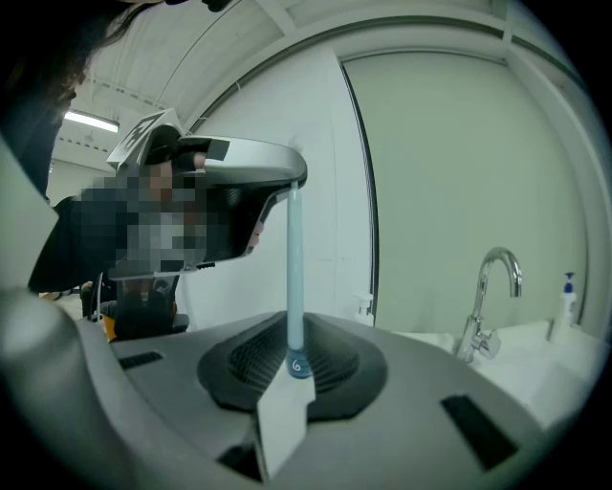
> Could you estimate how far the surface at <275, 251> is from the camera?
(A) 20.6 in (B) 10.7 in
A
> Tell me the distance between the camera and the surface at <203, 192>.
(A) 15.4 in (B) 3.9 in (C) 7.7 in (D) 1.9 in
B
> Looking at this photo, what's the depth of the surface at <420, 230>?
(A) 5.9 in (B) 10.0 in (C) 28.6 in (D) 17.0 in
D
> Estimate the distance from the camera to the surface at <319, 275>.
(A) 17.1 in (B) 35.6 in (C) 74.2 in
A
